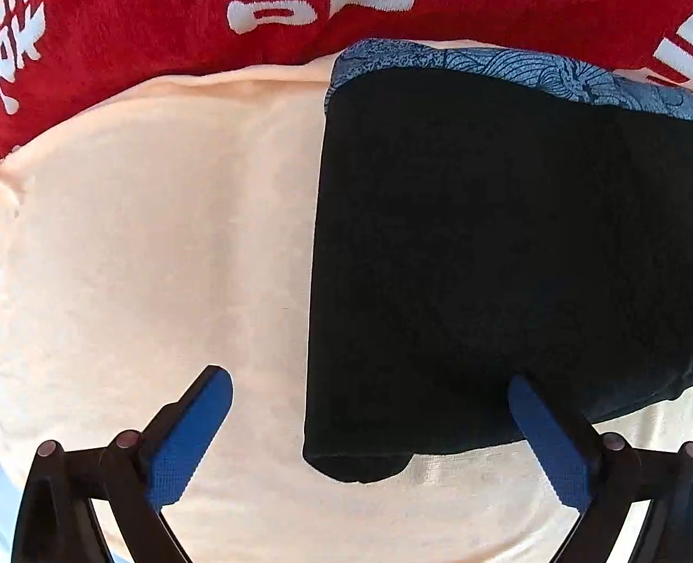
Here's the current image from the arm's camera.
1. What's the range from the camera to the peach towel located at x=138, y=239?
approximately 22 centimeters
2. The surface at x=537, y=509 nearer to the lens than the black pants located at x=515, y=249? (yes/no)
no
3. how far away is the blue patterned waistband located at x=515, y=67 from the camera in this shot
approximately 13 centimeters
